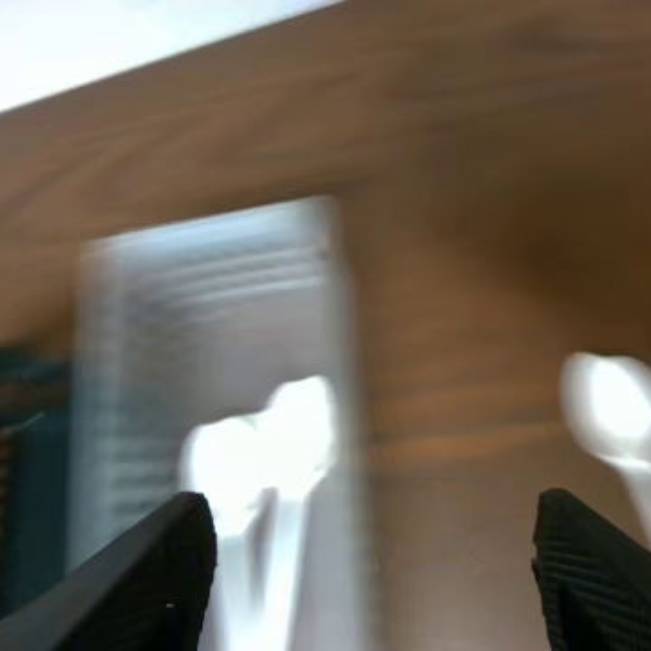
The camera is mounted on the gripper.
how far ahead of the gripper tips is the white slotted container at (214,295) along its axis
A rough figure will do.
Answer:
29 centimeters.
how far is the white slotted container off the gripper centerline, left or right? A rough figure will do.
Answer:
Left by 10 centimeters.
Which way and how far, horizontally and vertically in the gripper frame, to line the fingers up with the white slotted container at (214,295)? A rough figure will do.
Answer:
Left by 10 centimeters; down by 8 centimeters.
